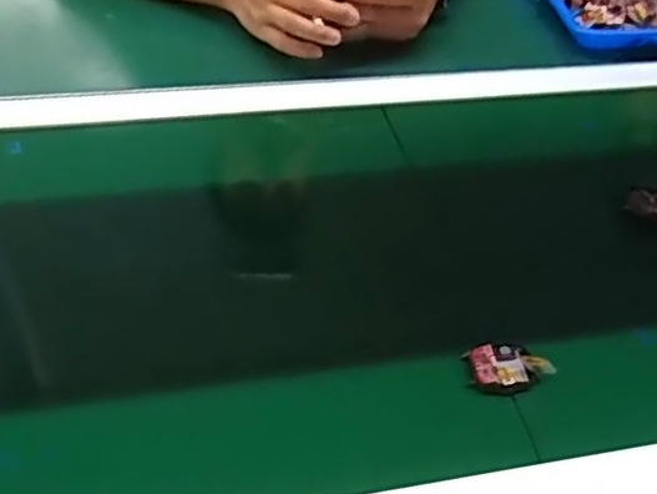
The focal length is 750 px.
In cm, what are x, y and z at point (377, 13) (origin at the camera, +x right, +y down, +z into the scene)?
(4.9, -22.5, 76.8)

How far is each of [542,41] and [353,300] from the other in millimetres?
376

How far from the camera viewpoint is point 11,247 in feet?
2.901

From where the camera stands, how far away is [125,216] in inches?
36.47

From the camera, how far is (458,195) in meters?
0.807

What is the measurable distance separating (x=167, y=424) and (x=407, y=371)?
0.161 meters

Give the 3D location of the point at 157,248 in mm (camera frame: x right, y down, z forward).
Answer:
(-212, 7, 945)

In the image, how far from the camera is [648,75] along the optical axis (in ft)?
2.714

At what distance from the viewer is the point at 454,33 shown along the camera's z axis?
84.4 cm

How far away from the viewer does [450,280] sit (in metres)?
0.861

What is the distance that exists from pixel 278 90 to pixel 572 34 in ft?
1.126

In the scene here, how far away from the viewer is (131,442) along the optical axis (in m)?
0.463

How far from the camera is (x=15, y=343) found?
0.889 meters

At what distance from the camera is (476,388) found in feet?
1.596

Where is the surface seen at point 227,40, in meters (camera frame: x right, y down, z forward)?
(-0.108, -0.218, 0.848)

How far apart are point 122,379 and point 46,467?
51.8 cm
